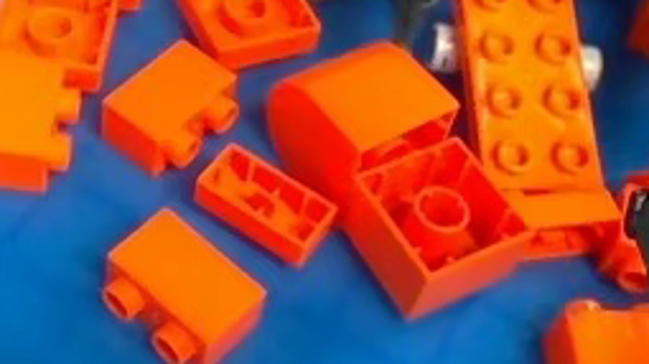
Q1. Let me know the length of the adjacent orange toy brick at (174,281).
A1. roughly 3.1 centimeters

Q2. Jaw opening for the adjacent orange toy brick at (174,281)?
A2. roughly 2.1 centimeters

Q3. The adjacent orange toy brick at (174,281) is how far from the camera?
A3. roughly 20.8 centimeters

